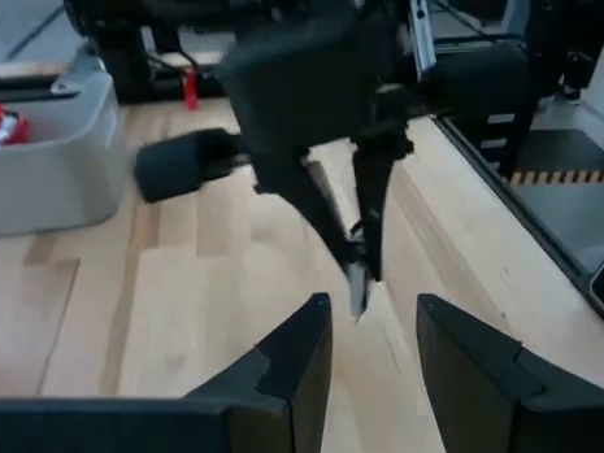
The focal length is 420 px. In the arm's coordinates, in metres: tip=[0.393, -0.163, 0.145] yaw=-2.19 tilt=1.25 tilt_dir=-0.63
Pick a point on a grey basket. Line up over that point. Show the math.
Grey basket: at (43, 186)
Going straight down, the gripper lands: below the image
Gap right in the image ≈ -0.230 m
Gap up in the image ≈ 0.197 m
Image right, in the arm's axes = (cos(yaw), sin(yaw)) = (cos(-2.19), sin(-2.19)) = (-0.580, -0.814)
Image up, in the arm's axes = (-sin(yaw), cos(yaw)) = (0.814, -0.580)
Move = gap right * image right + gap up * image up = -0.230 * (-0.580, -0.814) + 0.197 * (0.814, -0.580) = (0.294, 0.073) m
New position = tip + move = (0.393, -0.163) + (0.294, 0.073) = (0.687, -0.090) m
Length of the move = sqrt(0.294^2 + 0.073^2) = 0.303 m
Lined up before moving (within 0.02 m)? 0.303 >= 0.02, so no
